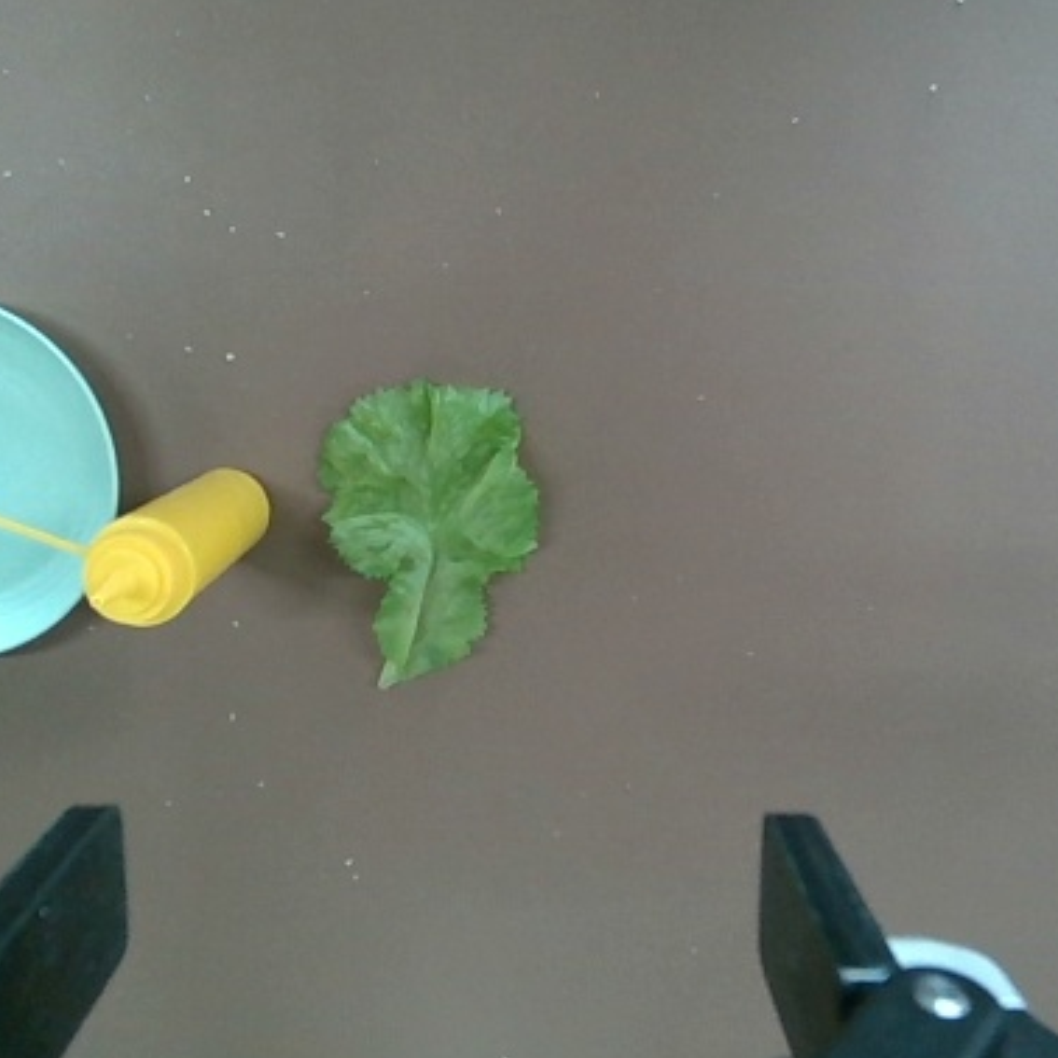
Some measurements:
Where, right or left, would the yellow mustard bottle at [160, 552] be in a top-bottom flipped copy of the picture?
left

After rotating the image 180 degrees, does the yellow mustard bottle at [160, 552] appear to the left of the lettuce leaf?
no

